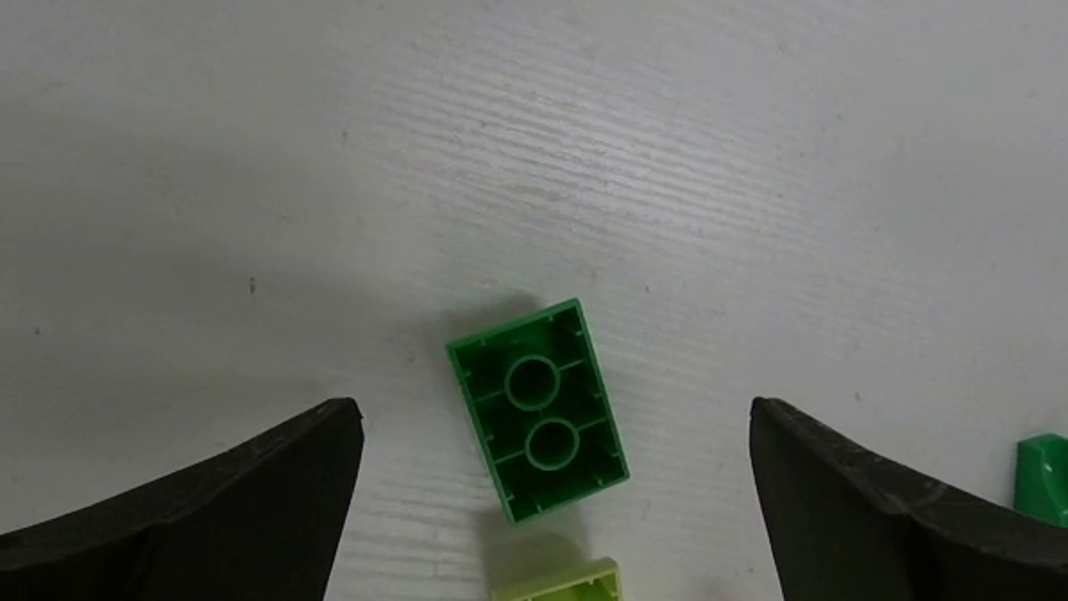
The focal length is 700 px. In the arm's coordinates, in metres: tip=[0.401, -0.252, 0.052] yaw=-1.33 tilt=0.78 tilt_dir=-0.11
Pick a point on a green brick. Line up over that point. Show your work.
Green brick: pixel (530, 380)
Going straight down, the gripper lands at: (536, 401)
Error right in the picture ~ 0.000 m
Error up in the picture ~ 0.003 m
Picture right, in the arm's axes = (cos(yaw), sin(yaw)) = (cos(-1.33), sin(-1.33)) = (0.238, -0.971)
Picture up, in the arm's axes = (-sin(yaw), cos(yaw)) = (0.971, 0.238)
Move = error right * picture right + error up * picture up = 0.000 * (0.238, -0.971) + 0.003 * (0.971, 0.238) = (0.003, 0.001) m
Goal = tip + move = (0.401, -0.252) + (0.003, 0.001) = (0.404, -0.251) m
Distance to move = sqrt(0.003**2 + 0.001**2) = 0.003 m
Lined up before the move (within 0.02 m)? 0.003 < 0.02, so yes
